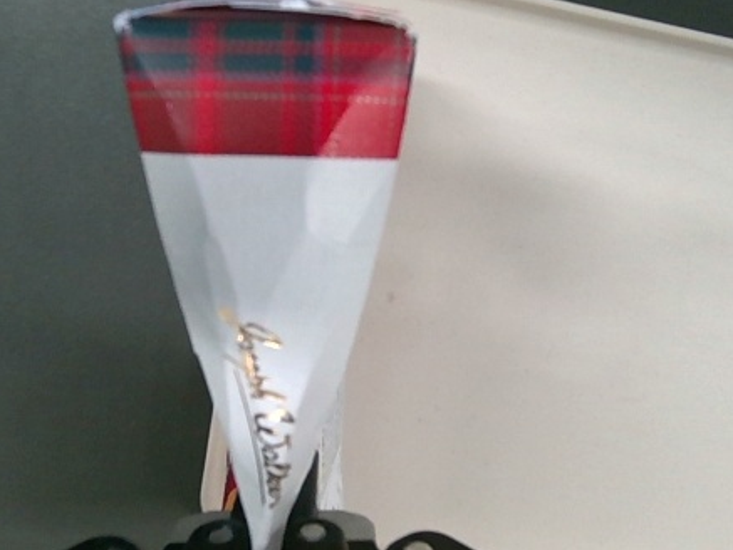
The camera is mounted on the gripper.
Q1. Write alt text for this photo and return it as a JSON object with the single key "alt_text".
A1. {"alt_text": "White and red tartan package with gold handwriting-style lettering, close to a black gripper"}

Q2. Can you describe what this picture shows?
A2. A tapered white package with a red tartan band and gold script lettering is seen up close at the black gripper, against a dark grey and off-white background.

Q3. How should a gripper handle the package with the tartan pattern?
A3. Hold it with a gentle, steady grip so the packaging isn't crushed.

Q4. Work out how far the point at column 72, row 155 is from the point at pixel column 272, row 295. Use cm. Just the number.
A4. 18.1

